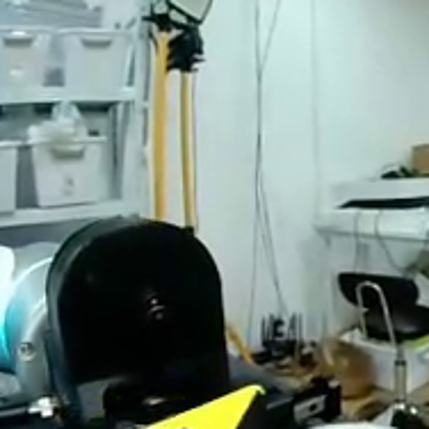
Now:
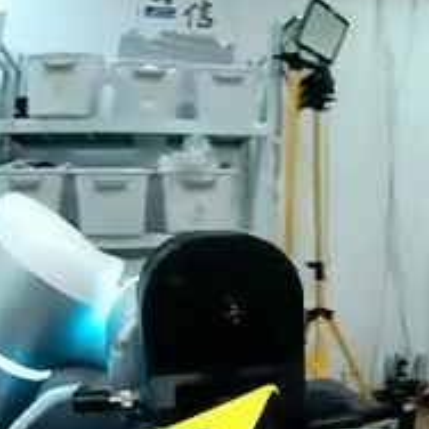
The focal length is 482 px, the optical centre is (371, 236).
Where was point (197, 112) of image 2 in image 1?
[65, 79]
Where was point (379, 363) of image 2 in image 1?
[256, 325]
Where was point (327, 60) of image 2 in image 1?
[196, 20]
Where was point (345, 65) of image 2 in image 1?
[214, 24]
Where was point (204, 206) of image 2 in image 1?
[73, 177]
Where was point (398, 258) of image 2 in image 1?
[267, 219]
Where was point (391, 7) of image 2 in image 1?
out of view
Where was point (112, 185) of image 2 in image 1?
out of view
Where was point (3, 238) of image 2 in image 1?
out of view
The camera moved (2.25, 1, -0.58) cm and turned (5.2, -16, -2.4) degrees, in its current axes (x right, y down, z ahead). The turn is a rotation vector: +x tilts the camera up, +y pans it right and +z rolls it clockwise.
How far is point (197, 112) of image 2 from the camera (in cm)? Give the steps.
Match in image 1: (65, 79)
Lens distortion: too large to triangulate
Depth by eye ≈ 174.8 cm
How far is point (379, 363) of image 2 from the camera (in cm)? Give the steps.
Match in image 1: (256, 325)
Lens distortion: small
Without the rotation = (256, 325) rotated by (-5.2, 16, 2.4) degrees = (387, 366)
Shift in x = 387 − 379 = 8 px, too small to triangulate
Depth by eye ≈ 257.3 cm
